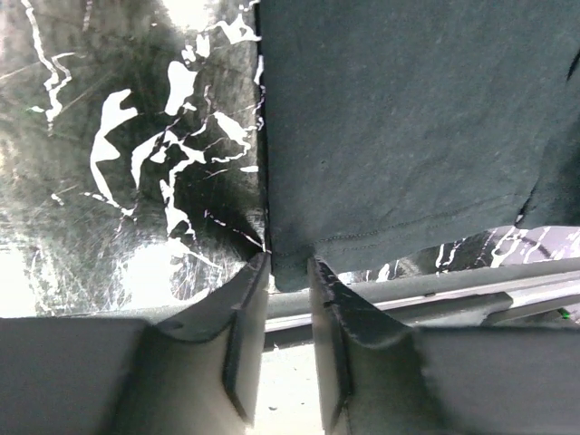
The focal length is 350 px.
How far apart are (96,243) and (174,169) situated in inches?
1.44

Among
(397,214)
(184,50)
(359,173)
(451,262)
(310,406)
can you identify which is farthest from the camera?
(310,406)

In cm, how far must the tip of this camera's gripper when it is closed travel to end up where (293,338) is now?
6.5

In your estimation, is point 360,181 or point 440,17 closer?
point 440,17

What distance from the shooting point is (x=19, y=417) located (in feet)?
0.10

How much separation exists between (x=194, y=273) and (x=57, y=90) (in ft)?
0.26

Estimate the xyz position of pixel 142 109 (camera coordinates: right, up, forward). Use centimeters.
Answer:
(-4.2, 3.1, 9.9)

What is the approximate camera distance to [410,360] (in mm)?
38

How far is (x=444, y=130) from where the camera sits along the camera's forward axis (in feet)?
0.49

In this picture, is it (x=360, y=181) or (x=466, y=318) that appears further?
(x=466, y=318)

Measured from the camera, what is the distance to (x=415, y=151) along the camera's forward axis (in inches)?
5.88

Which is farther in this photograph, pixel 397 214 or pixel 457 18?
pixel 397 214

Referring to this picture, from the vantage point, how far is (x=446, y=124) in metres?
0.15

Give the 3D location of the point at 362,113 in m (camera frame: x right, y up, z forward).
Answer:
(0.026, 0.039, 0.129)

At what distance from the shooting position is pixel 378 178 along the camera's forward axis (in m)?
0.15

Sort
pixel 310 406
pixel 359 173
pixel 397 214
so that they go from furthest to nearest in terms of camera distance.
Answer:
pixel 310 406 > pixel 397 214 > pixel 359 173

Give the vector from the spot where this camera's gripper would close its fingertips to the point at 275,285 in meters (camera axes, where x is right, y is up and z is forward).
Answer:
(-0.005, -0.010, 0.011)

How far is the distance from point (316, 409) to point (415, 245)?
14.8 cm

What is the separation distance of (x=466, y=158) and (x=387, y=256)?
60mm

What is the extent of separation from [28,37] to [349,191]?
11.1cm

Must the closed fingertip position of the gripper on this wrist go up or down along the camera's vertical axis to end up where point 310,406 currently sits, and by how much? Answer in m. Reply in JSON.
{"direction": "down", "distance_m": 0.112}

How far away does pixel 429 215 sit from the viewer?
178 millimetres

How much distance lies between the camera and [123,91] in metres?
0.09

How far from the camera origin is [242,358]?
89 millimetres

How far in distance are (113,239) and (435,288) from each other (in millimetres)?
212

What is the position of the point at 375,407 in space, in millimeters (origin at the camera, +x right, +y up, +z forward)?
(13, -28, 53)

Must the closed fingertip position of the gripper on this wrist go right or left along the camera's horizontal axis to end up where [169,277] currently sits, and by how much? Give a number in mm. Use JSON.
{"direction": "left", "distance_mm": 46}
